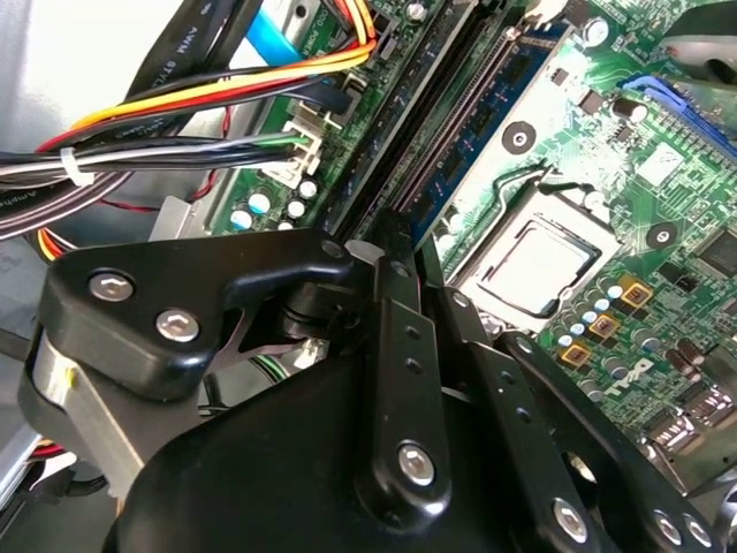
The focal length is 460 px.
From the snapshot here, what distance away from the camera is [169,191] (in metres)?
0.18

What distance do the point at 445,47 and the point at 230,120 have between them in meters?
0.08

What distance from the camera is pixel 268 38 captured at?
11.0 centimetres

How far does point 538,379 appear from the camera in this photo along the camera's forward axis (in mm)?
112

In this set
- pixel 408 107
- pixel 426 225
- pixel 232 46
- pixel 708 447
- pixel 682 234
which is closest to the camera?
pixel 232 46

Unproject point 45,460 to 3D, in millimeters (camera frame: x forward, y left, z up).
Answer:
(152, 108, -63)

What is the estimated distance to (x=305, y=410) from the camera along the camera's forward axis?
0.08 m

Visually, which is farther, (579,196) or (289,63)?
(579,196)

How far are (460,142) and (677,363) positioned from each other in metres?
0.15

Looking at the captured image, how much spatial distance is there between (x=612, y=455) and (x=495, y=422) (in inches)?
1.22

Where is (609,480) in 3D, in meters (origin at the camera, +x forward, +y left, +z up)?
(0.092, -0.049, -0.042)

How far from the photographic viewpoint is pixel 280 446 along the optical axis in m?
0.07

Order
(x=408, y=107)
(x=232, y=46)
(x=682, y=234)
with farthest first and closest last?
(x=682, y=234) → (x=408, y=107) → (x=232, y=46)

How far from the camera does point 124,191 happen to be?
0.598 ft

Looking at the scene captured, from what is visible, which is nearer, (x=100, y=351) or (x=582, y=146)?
(x=100, y=351)

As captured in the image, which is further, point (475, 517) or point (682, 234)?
point (682, 234)

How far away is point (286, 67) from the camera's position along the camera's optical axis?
0.11 meters

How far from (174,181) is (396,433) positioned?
149 millimetres

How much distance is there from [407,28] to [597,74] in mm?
65

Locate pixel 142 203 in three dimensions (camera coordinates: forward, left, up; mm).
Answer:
(184, 91, 28)

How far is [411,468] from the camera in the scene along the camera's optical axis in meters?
0.07

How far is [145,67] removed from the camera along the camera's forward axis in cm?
10.1

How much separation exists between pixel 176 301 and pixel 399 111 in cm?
8.8
